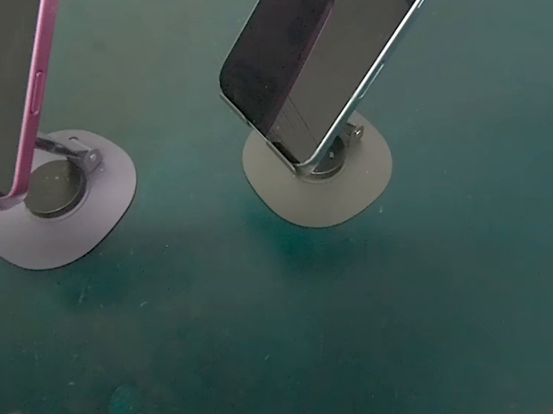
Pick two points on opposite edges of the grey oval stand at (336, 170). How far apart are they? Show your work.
True size ~ 8.2 cm
Endpoints: (251, 185), (391, 162)
Size in the image = sqrt((391 - 251)**2 + (185 - 162)**2) = 142 px
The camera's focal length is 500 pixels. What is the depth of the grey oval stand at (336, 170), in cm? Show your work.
Depth = focal length * true size / size in the image = 500 * 8.2 / 142 = 28.9 cm
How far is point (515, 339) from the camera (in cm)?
23.4
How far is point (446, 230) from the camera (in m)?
0.269
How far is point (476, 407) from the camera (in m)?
0.218
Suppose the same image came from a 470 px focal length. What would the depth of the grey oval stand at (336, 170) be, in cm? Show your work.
Depth = focal length * true size / size in the image = 470 * 8.2 / 142 = 27.1 cm
